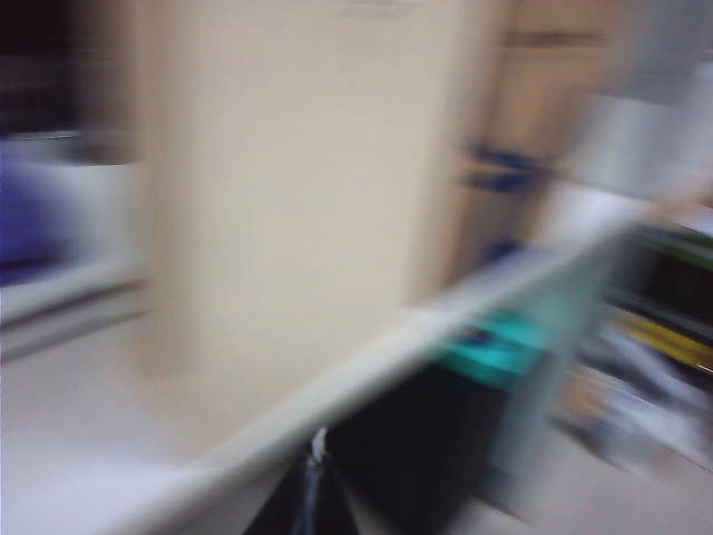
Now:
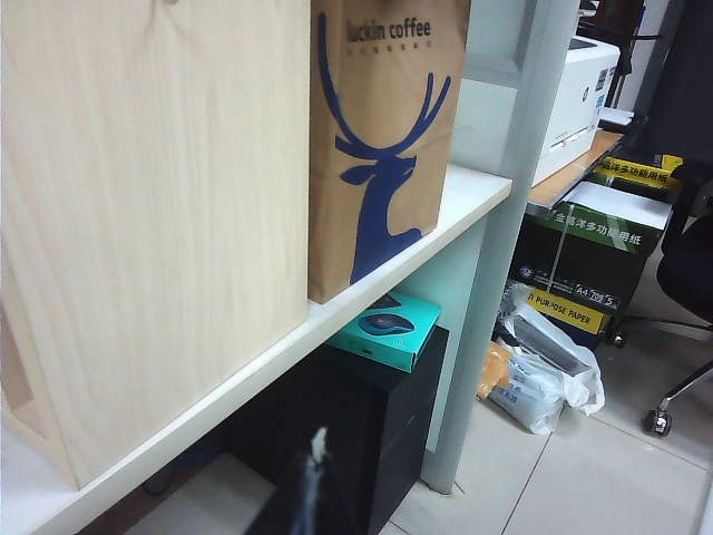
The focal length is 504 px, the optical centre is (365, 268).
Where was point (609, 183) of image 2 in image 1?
out of view
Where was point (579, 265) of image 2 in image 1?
[685, 294]
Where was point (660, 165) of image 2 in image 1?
out of view
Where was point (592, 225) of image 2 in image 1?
[704, 252]
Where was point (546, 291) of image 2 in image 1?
[644, 318]
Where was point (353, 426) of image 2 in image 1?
[428, 431]
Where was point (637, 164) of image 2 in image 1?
out of view
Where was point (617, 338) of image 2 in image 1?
out of view
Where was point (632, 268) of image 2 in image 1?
out of view
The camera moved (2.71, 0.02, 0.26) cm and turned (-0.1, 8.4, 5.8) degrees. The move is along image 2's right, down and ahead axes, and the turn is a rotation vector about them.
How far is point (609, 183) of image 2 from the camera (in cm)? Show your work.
Match in image 1: out of view, so can't triangulate
Depth by eye: about 146.1 cm
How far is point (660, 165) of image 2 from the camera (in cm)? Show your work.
Match in image 1: out of view, so can't triangulate
Depth by eye: about 144.9 cm
